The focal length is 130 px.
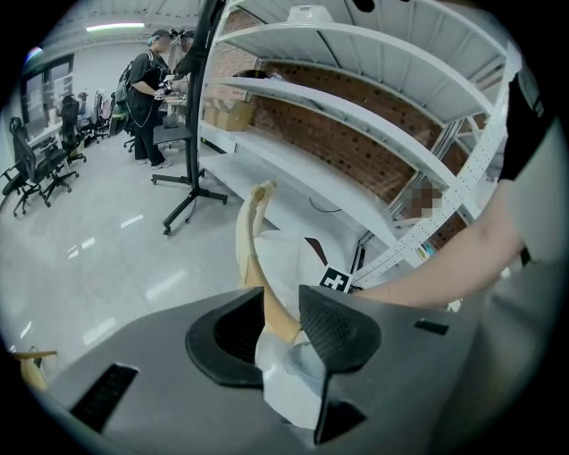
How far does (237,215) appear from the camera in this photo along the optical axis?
115.7 cm

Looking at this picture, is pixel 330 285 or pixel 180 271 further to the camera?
pixel 180 271

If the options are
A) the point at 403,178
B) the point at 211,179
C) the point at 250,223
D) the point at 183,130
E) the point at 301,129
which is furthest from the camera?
the point at 211,179

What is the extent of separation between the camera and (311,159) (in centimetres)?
104.0

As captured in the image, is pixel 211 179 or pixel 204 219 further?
pixel 211 179

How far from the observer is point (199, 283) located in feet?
2.31

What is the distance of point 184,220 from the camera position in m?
0.94

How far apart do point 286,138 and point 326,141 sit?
45.3 centimetres

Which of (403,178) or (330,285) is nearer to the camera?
(330,285)

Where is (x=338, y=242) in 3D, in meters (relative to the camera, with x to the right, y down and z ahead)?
(0.452, 0.129, 1.098)

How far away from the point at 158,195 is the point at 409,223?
1.97 m

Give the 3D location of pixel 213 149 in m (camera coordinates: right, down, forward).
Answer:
(-1.228, -1.352, 1.996)

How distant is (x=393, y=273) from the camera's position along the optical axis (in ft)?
3.56

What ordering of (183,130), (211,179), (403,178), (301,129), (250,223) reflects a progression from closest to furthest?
(250,223) < (183,130) < (403,178) < (301,129) < (211,179)

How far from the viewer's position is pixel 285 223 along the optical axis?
1058 millimetres

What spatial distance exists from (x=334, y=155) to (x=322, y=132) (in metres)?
0.25

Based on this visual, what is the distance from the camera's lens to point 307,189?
1.36 metres

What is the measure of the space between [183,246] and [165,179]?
2.596 ft

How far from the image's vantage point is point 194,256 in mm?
797

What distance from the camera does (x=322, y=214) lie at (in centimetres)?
128.7

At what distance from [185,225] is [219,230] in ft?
0.90

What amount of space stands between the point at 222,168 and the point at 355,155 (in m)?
1.33

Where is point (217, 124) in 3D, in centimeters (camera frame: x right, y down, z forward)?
(-55.8, -85.6, 89.0)
